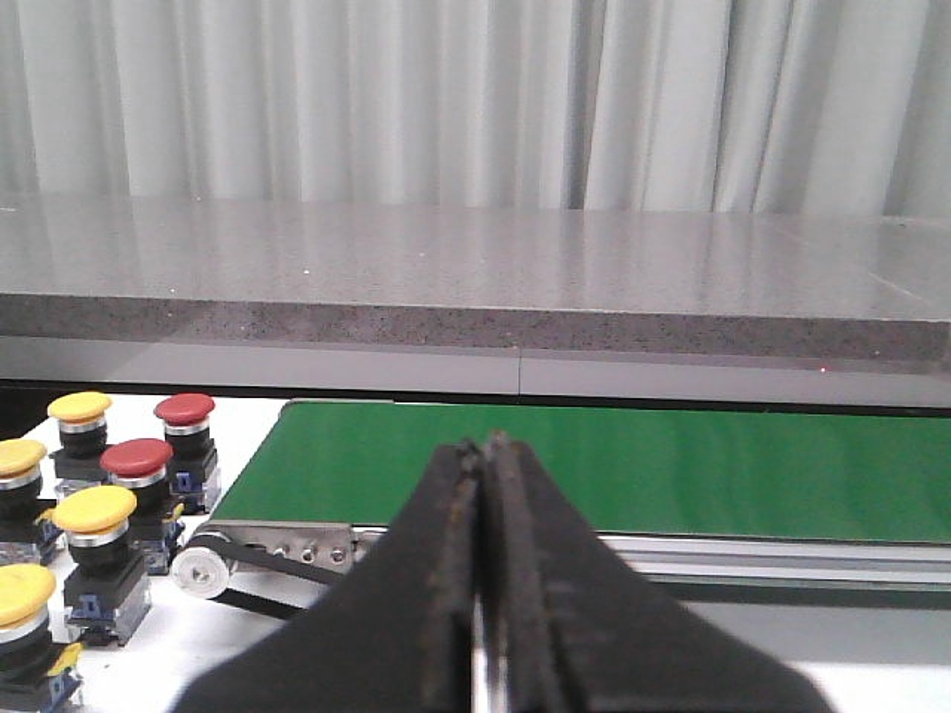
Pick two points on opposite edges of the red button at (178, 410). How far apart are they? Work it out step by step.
True span: about 3.5 cm
Edge pixels: (155, 410), (211, 410)
Span in the image = 211 - 155 = 56 px
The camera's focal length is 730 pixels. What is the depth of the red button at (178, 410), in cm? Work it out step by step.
Distance = focal length * true span / span in the image = 730 * 3.5 / 56 = 45.6 cm
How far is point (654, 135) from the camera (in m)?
1.211
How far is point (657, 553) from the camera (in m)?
0.364
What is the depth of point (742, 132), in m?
1.201
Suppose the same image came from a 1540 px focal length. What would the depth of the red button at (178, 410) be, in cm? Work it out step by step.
Distance = focal length * true span / span in the image = 1540 * 3.5 / 56 = 96.2 cm
